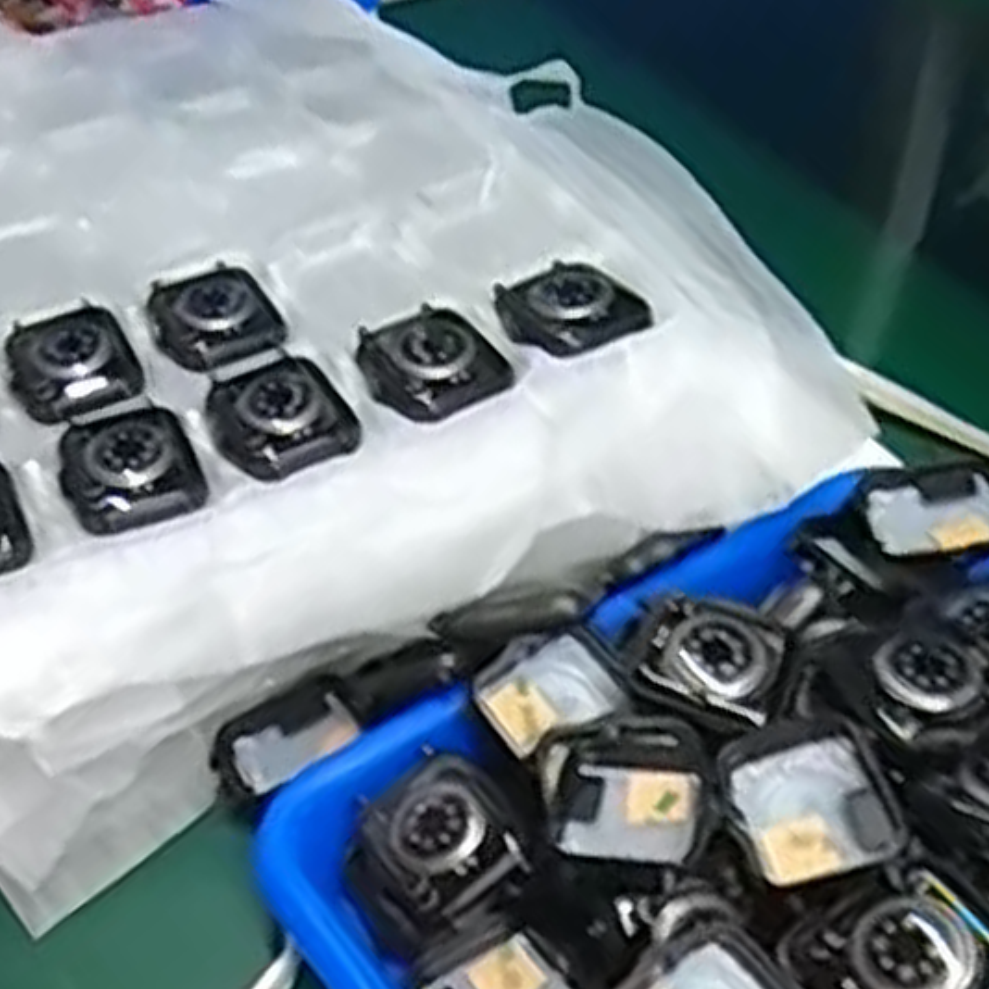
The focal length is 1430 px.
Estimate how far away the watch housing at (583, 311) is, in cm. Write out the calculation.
Opposite edges: (496, 310), (651, 310)
Physical span ≈ 4.8 cm
Span in pixels = 651 − 496 = 155 px
Depth = focal length × physical span / span in pixels = 1430 × 4.8 / 155 = 44.3 cm
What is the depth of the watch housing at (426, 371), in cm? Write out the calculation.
Opposite edges: (373, 398), (491, 343)
Physical span ≈ 3.9 cm
Span in pixels = √((491 − 373)² + (398 − 343)²) = 130 px
Depth = focal length × physical span / span in pixels = 1430 × 3.9 / 130 = 42.9 cm
